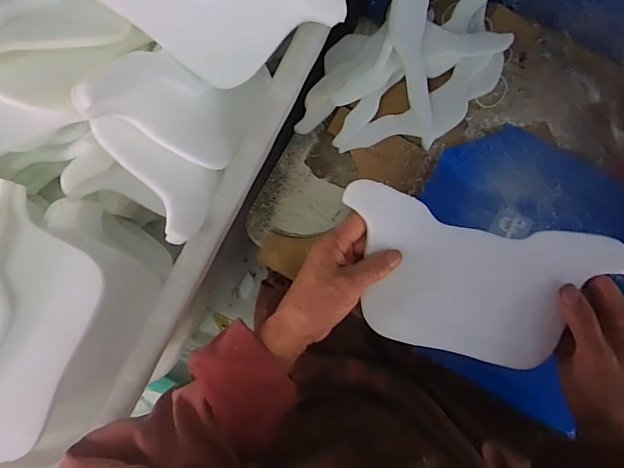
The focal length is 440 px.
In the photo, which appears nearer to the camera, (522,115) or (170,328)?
(170,328)

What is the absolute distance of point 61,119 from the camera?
15.06 inches

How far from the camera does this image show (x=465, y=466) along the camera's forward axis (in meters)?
0.490

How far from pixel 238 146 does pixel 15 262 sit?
229 millimetres

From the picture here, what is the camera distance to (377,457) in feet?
1.522

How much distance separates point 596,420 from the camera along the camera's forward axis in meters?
0.382

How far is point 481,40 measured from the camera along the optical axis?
0.572m

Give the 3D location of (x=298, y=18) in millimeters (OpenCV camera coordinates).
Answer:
(-12, -199, 401)

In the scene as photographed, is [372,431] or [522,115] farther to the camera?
[522,115]

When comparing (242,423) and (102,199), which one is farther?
(102,199)

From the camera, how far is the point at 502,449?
552 millimetres

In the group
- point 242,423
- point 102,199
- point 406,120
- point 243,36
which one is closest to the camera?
point 242,423

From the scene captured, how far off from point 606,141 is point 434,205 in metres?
0.258

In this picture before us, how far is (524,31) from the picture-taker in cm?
60.6

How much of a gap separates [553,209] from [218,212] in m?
0.428

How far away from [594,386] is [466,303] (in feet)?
0.402

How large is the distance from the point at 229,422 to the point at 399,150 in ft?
1.298

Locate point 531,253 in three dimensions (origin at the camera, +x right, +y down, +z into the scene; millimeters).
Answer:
(203, 18, 408)

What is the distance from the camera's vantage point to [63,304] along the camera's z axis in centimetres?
37.2

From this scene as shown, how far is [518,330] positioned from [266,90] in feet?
1.113

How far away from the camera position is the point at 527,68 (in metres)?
0.605

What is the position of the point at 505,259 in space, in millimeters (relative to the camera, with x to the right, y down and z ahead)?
(181, 24, 413)

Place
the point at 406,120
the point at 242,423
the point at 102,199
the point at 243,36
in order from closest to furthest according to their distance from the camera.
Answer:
1. the point at 242,423
2. the point at 243,36
3. the point at 102,199
4. the point at 406,120
